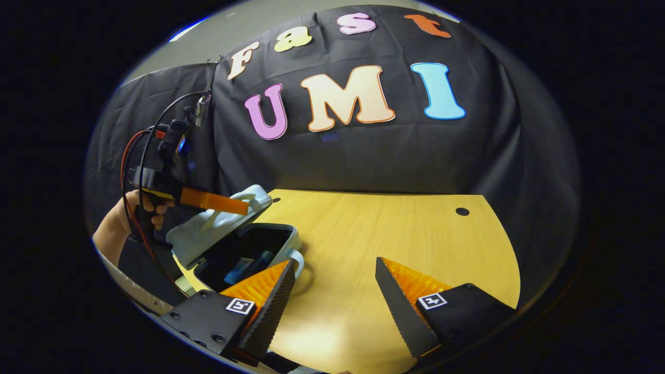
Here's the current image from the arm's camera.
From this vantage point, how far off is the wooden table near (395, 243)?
44.6 cm or so.
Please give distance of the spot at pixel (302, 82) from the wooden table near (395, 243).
My estimate is 84.7 cm.
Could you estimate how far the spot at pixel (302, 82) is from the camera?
Depth: 62.3 cm.
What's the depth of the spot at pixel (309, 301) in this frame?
The spot at pixel (309, 301) sits about 30.5 cm away.
